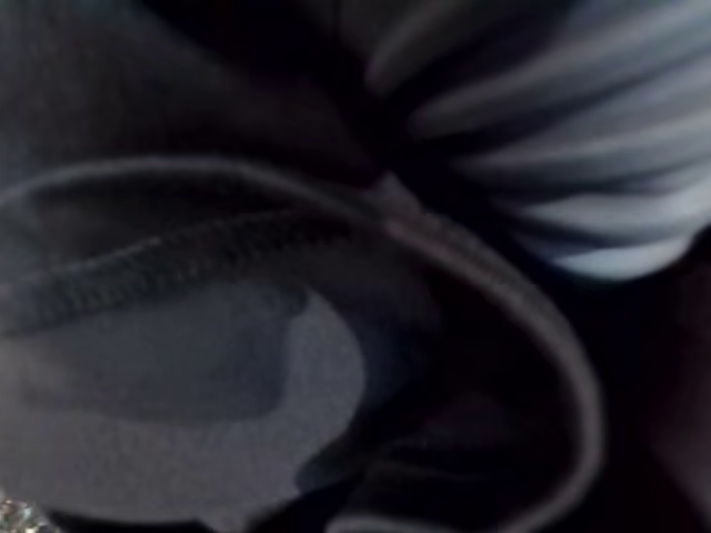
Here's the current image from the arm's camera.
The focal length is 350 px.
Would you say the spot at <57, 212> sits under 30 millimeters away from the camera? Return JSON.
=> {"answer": false}
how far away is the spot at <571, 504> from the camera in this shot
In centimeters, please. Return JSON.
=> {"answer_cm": 6.6}
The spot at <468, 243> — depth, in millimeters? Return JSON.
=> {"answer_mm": 61}
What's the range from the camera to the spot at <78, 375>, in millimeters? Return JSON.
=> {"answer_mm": 63}
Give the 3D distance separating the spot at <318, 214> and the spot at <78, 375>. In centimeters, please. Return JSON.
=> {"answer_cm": 5.3}
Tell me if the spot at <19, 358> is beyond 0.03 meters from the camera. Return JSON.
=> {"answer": true}
